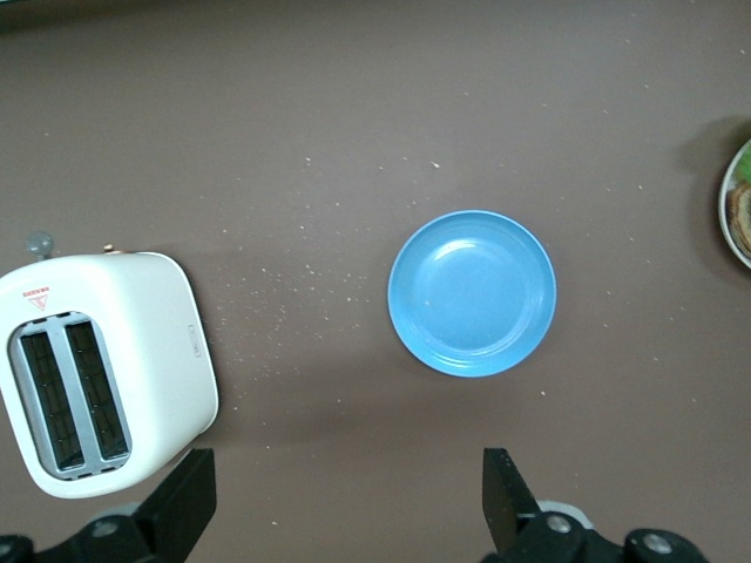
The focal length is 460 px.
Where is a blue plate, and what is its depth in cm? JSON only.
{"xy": [473, 278], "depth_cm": 55.1}
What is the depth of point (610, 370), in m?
0.564
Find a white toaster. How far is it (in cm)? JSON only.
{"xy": [108, 384], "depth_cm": 42.1}
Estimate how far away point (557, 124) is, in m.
0.543
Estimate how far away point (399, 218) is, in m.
0.553
